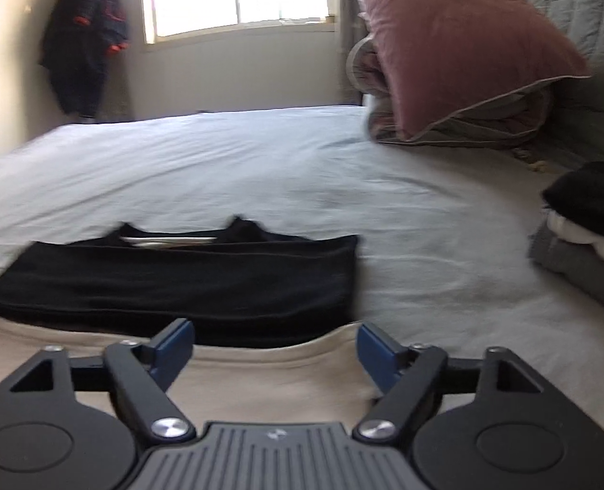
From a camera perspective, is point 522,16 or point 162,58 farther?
point 162,58

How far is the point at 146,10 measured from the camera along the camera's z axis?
1986 mm

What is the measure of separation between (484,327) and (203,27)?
2.64m

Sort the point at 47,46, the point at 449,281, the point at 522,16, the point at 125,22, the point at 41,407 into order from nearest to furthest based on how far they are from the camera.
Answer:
the point at 41,407
the point at 449,281
the point at 522,16
the point at 47,46
the point at 125,22

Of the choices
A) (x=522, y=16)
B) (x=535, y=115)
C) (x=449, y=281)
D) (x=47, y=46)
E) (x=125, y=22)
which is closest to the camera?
(x=449, y=281)

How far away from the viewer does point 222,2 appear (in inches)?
80.83

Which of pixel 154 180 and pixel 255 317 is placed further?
pixel 154 180

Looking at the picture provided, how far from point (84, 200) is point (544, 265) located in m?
0.67

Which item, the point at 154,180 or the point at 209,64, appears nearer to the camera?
the point at 154,180

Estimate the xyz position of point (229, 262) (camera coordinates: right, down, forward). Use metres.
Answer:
(-0.066, 0.016, 0.319)

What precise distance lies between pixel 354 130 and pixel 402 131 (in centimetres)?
27.0

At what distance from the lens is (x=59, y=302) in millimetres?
261

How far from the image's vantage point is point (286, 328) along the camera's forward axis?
0.801ft

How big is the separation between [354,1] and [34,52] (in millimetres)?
2169

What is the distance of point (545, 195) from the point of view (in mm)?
265

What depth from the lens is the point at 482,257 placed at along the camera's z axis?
1.078 ft

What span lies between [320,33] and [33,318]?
2.36 m

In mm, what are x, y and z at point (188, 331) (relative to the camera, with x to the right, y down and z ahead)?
(-40, 31, 117)

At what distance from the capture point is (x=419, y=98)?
586 mm

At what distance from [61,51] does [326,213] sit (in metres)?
2.39

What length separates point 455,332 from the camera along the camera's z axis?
0.25 metres

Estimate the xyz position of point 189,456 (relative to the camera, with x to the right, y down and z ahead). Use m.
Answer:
(-0.018, 0.035, 0.048)

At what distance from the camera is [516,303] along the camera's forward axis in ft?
0.88
